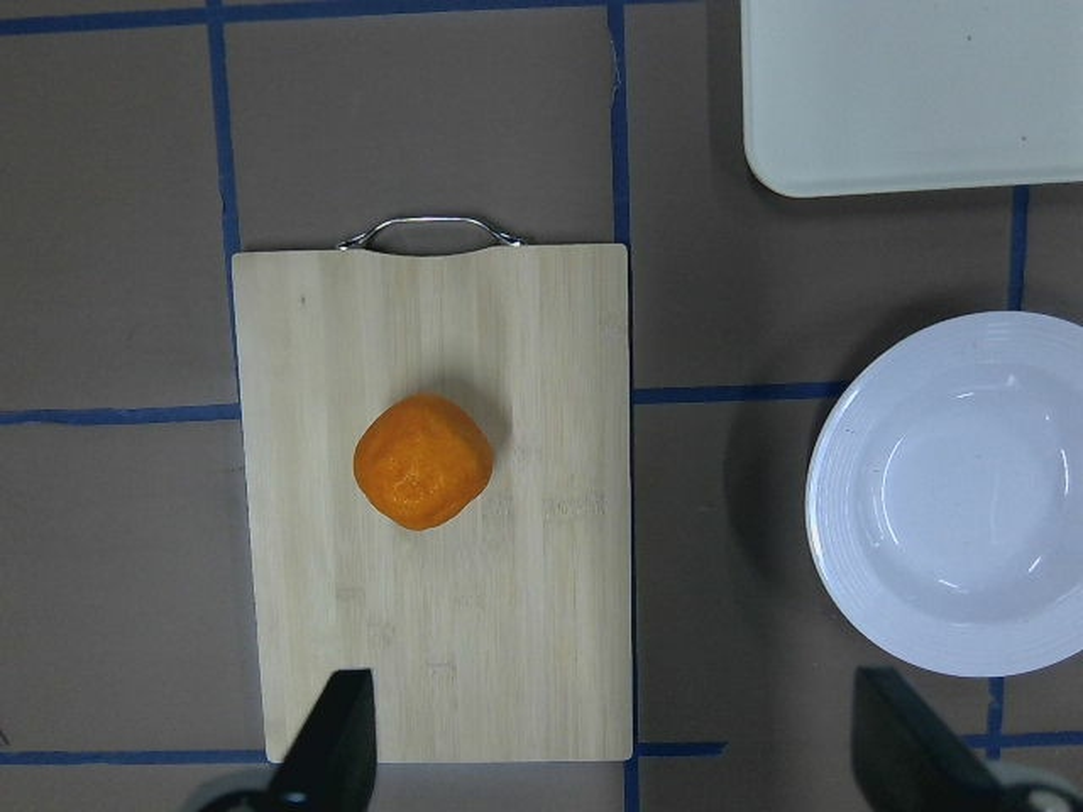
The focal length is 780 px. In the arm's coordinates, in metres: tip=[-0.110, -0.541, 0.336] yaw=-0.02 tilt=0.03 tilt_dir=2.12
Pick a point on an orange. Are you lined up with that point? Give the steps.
Orange: at (425, 462)
Going straight down, the gripper lands at: (580, 455)
Offset right in the image ≈ -0.084 m
Offset up in the image ≈ 0.008 m
Image right, in the arm's axes = (cos(yaw), sin(yaw)) = (cos(-0.02), sin(-0.02)) = (1.000, -0.020)
Image up, in the arm's axes = (-sin(yaw), cos(yaw)) = (0.020, 1.000)
Move = offset right * image right + offset up * image up = -0.084 * (1.000, -0.020) + 0.008 * (0.020, 1.000) = (-0.084, 0.010) m
New position = tip + move = (-0.110, -0.541) + (-0.084, 0.010) = (-0.194, -0.531) m
Length of the move = sqrt((-0.084)^2 + 0.010^2) = 0.085 m
Lined up (within 0.02 m)? 0.085 >= 0.02, so no
